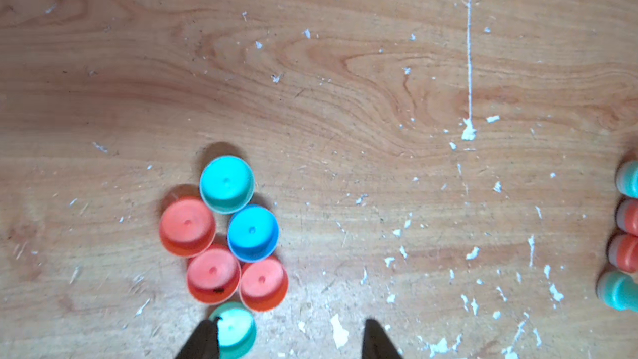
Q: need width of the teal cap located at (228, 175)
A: 2.7 centimeters
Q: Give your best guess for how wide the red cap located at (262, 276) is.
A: 2.6 centimeters
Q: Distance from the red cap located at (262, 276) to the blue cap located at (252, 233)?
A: 2.3 centimeters
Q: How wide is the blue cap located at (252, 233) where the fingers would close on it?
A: 2.6 centimeters
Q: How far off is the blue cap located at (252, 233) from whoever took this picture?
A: 17.6 centimeters
